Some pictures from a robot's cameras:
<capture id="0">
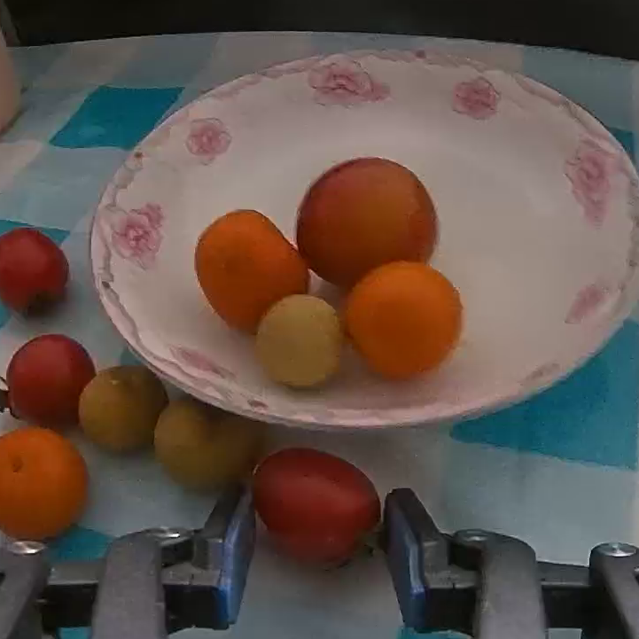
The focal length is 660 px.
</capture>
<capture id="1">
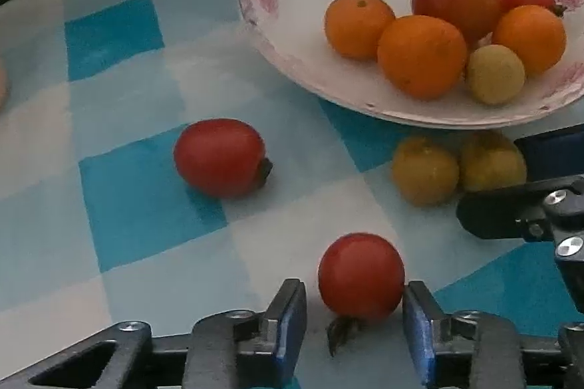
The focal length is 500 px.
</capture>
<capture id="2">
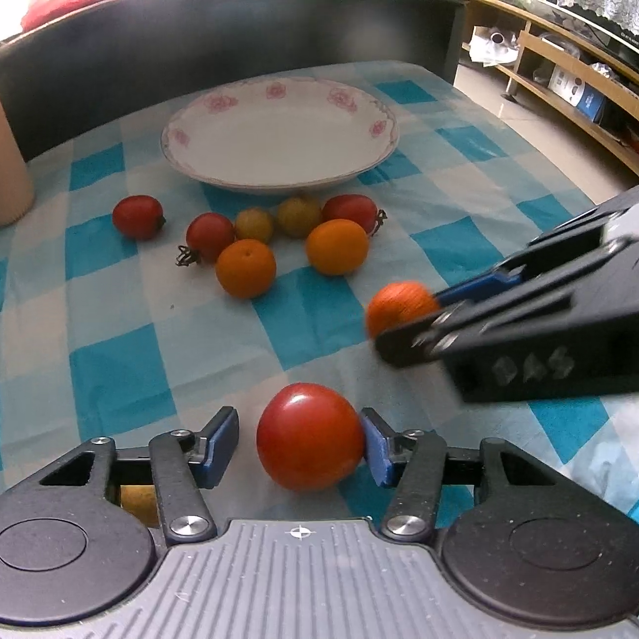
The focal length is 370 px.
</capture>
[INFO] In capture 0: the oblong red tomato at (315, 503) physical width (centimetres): 3
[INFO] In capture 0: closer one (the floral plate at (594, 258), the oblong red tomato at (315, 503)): oblong red tomato
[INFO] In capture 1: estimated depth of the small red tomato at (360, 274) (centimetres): 14
